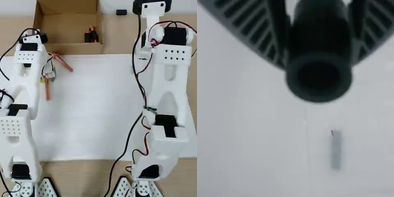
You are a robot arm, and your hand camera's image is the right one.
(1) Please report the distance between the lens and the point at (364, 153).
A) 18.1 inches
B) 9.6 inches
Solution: B
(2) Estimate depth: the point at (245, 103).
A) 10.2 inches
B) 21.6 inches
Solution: A
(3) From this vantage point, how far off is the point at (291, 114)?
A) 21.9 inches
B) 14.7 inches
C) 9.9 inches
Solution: C
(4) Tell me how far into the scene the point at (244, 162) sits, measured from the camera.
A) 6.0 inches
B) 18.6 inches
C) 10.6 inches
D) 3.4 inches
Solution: C
